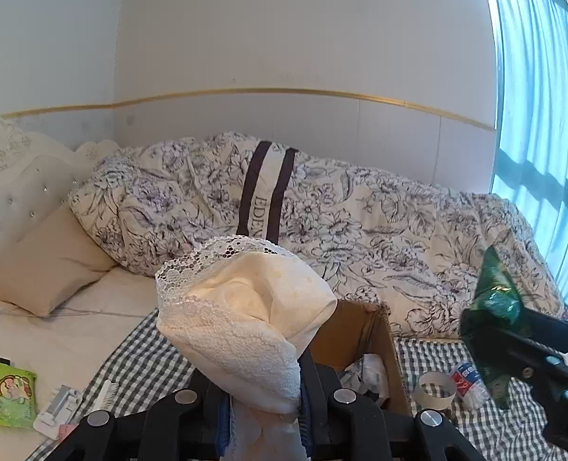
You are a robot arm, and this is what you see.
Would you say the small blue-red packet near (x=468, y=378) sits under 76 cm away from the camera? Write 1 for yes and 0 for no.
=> 1
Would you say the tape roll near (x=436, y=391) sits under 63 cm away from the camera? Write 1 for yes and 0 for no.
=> 1
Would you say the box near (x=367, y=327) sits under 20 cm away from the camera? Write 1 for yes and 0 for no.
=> 0
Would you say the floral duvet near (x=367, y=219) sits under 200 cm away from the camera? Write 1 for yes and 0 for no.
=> 1
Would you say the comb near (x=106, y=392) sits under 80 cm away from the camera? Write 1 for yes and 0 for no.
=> 1
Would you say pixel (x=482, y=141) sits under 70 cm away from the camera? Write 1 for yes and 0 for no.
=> 0
